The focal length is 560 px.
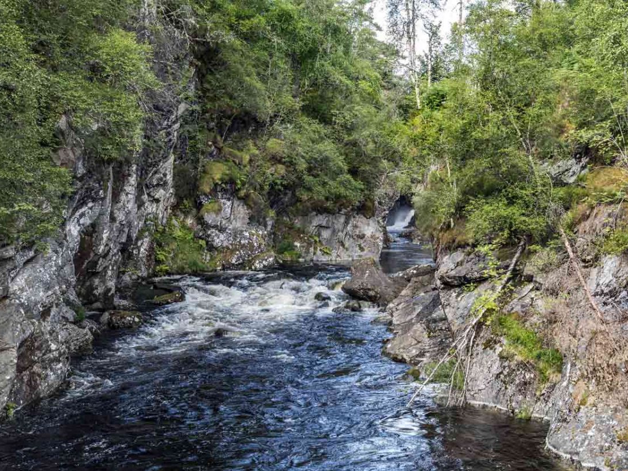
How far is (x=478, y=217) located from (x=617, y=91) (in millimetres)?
4442

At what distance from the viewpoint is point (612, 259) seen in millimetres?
12546

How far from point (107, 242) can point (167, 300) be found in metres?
3.63

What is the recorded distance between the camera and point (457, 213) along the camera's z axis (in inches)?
750

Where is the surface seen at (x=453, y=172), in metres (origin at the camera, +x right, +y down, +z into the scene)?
(4.34, -1.98, 17.73)

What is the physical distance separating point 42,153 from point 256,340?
927 centimetres

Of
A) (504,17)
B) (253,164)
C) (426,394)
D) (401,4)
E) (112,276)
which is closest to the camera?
(426,394)

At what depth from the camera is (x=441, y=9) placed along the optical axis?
169 ft

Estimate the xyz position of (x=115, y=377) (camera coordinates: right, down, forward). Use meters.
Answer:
(-5.37, 3.82, 14.94)

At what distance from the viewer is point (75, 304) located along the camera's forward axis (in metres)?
19.0

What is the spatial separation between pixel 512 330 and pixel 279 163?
27.0 meters

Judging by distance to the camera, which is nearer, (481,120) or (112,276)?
(481,120)

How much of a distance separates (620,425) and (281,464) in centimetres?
606

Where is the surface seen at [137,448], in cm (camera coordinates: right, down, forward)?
(-346, 416, 1087)

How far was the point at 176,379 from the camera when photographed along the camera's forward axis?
14929 mm

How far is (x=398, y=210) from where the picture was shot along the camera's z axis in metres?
63.7

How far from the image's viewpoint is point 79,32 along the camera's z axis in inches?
626

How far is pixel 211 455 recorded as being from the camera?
35.1 ft

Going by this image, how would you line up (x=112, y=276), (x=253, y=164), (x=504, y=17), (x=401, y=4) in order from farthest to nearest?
1. (x=401, y=4)
2. (x=253, y=164)
3. (x=112, y=276)
4. (x=504, y=17)

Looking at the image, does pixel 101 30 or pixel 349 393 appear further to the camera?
pixel 101 30

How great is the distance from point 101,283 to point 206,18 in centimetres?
1635

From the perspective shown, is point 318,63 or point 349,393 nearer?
point 349,393

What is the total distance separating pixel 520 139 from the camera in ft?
51.7
